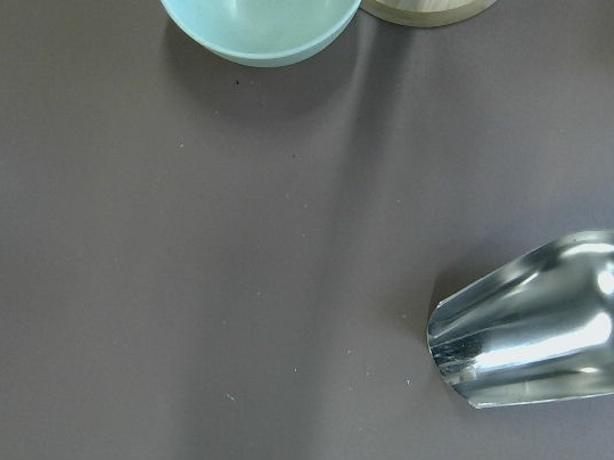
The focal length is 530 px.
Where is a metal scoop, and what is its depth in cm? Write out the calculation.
Pixel: (582, 319)
Opposite edges: (554, 240), (571, 397)
Size in pixels = √((571 - 554)² + (397 - 240)²) = 158 px
True size ≈ 9.9 cm
Distance from the camera = focal length · true size / size in pixels = 530 · 9.9 / 158 = 33.2 cm
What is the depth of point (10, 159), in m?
0.369
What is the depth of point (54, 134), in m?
0.369
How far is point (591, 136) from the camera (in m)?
0.355
